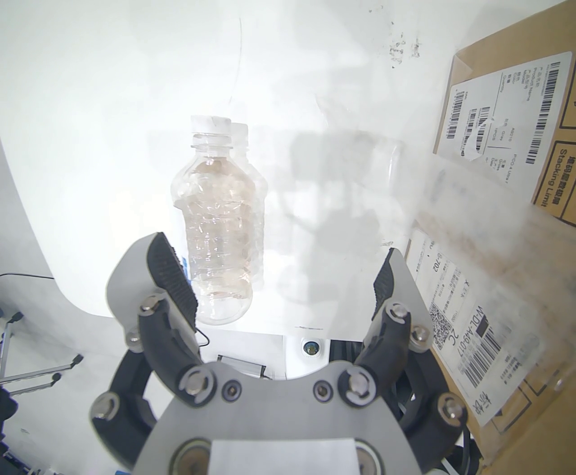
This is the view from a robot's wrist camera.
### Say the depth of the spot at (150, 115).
7.4 inches

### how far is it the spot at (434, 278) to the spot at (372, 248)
2.7 inches

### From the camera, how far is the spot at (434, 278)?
6.8 inches

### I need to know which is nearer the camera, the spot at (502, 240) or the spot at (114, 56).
the spot at (502, 240)

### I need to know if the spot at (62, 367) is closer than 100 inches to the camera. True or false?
true

